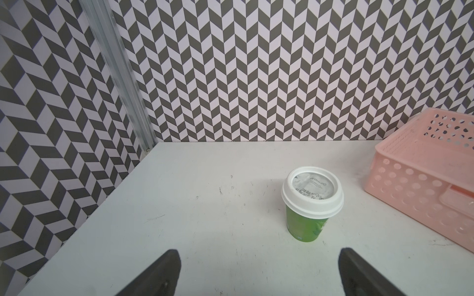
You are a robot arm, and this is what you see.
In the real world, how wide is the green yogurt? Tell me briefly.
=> About 2.6 in across.
